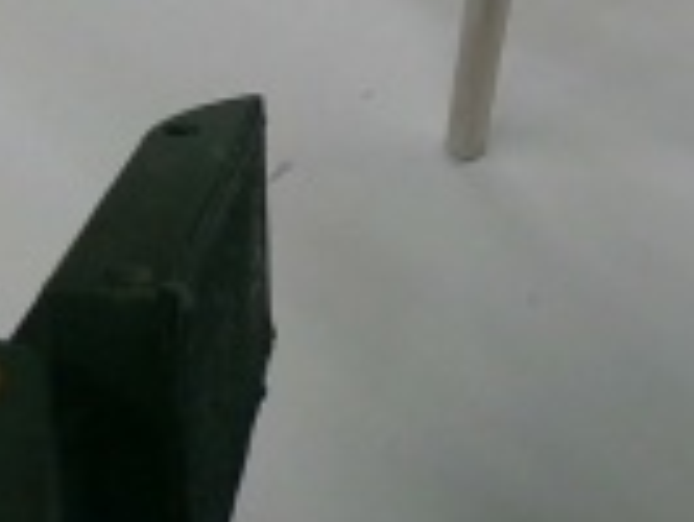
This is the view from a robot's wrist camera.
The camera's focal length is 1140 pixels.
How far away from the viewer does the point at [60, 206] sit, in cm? 17 centimeters
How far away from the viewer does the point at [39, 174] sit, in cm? 17 centimeters
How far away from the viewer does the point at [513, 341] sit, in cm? 15 centimeters
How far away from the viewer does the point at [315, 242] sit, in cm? 16 centimeters
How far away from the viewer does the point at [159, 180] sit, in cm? 8 centimeters
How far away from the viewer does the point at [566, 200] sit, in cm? 16 centimeters
